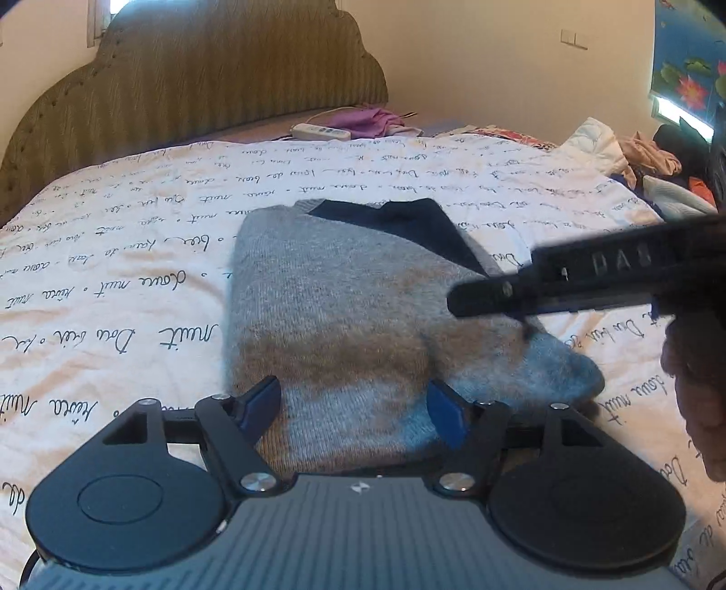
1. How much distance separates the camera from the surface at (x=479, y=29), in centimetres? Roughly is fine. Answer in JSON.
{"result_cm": 138}
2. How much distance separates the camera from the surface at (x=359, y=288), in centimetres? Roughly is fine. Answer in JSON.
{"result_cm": 21}
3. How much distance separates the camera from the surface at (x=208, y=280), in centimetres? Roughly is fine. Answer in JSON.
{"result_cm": 25}
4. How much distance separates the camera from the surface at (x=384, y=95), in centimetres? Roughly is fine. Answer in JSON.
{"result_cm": 183}
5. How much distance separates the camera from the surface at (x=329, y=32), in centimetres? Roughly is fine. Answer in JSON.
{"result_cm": 118}
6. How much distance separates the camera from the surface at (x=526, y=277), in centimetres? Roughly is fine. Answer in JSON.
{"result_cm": 13}
